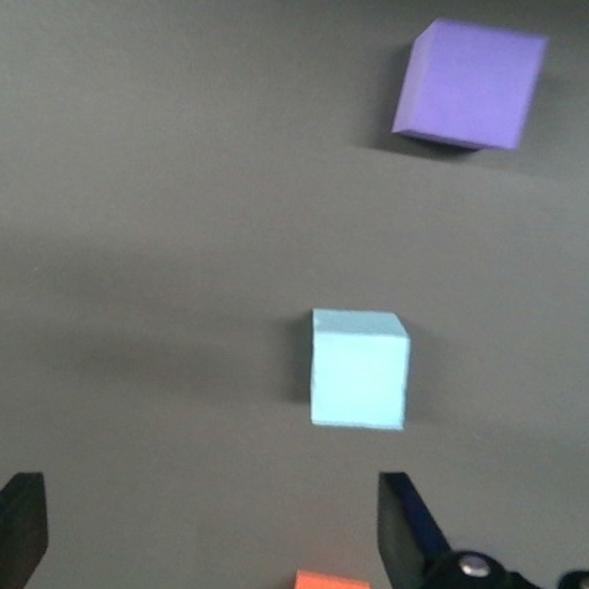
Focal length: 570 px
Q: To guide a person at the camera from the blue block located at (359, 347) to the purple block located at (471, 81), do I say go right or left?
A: right
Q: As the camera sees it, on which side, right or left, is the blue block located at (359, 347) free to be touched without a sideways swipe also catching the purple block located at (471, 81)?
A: left
